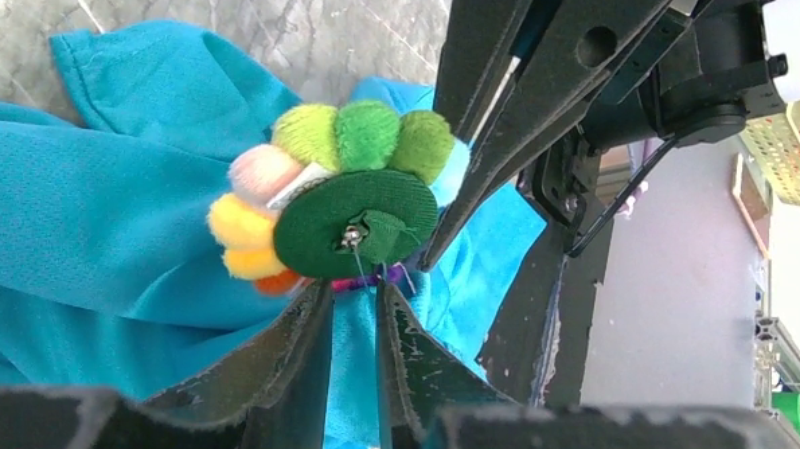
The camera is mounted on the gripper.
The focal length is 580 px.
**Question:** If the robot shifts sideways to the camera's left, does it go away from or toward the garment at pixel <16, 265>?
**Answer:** Toward.

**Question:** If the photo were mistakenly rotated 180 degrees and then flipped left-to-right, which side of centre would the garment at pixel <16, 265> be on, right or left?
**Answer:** Left.

